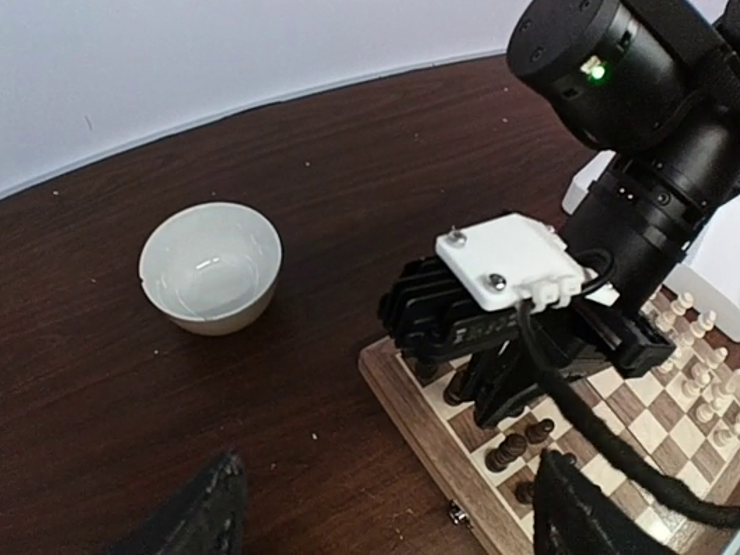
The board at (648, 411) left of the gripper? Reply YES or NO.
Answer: NO
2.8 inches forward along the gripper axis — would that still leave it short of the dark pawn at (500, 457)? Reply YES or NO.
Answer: YES
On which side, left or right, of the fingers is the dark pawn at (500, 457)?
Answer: right
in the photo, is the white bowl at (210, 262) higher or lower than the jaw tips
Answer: higher
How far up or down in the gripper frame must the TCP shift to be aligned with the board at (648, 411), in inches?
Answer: down by 7.3 inches
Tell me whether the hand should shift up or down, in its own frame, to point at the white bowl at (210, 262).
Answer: down
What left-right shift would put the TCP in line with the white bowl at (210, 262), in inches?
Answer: left by 6.3 inches
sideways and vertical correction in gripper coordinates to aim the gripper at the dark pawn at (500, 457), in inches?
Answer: right by 3.0 inches and down by 6.9 inches
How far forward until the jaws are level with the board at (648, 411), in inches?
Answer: 7.1 inches
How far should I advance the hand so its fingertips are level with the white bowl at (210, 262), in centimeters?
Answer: 28.6 centimeters
